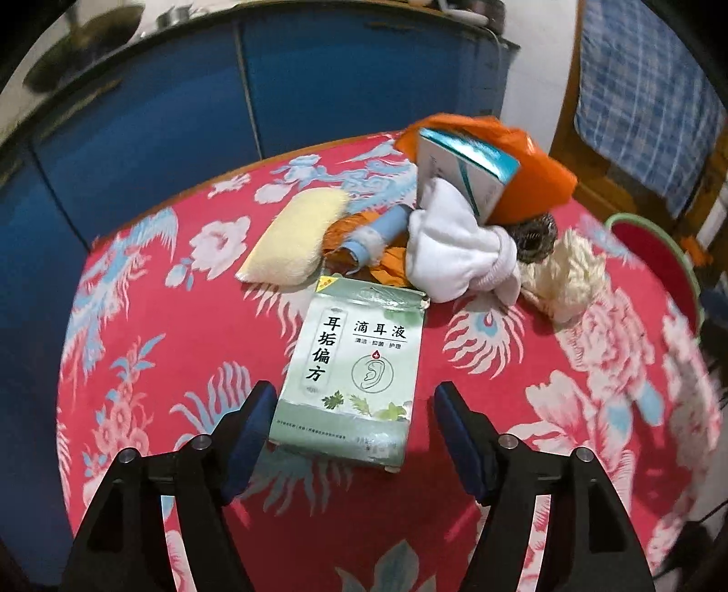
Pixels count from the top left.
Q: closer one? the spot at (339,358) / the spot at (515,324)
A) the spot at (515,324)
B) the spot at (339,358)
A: B)
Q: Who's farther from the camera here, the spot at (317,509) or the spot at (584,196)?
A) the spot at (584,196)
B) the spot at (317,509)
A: A)
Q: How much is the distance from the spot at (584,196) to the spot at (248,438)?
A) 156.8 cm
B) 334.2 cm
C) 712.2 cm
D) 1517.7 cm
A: A)
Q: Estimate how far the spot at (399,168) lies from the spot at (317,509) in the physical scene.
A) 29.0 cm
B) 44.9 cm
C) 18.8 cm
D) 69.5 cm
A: A)
